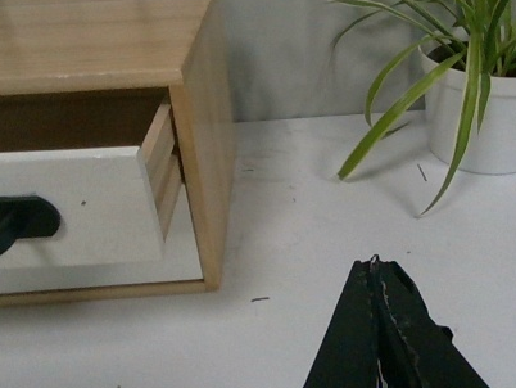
How far am I from the drawer at pixel (90, 203), measured at the fingertips? In centimeters, please. Answer in JSON. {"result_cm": 22.6}
